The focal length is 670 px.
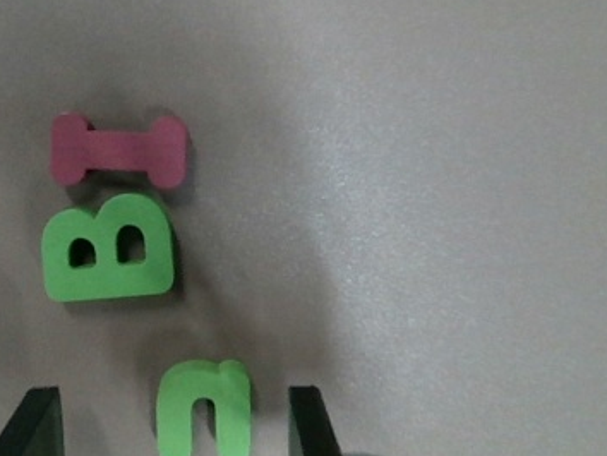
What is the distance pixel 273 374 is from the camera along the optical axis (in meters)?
0.172

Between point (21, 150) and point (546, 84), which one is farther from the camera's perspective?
point (546, 84)

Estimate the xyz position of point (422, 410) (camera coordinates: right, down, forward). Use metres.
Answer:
(0.030, 0.047, 0.180)

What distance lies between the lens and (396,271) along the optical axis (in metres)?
0.174

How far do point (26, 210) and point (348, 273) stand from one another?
0.082m

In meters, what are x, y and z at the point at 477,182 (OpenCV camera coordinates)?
(0.043, -0.012, 0.174)

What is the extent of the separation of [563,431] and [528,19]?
0.351 ft

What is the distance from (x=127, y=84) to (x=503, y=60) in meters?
0.093

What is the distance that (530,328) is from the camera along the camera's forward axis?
0.182 metres

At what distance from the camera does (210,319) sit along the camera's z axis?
0.167 metres

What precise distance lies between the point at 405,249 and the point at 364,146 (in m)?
0.028

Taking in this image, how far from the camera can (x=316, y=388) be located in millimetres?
161

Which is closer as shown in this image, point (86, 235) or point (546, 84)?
point (86, 235)

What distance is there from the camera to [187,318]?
166 mm

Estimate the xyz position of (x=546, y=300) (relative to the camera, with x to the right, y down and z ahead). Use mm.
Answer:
(62, 18, 181)

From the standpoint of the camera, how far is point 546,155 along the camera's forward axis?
0.175 metres

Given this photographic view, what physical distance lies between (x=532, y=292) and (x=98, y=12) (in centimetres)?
13.0

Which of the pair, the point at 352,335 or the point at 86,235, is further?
the point at 352,335

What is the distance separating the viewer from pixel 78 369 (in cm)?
16.3

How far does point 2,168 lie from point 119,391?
63 mm

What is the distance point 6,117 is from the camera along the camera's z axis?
0.495 feet
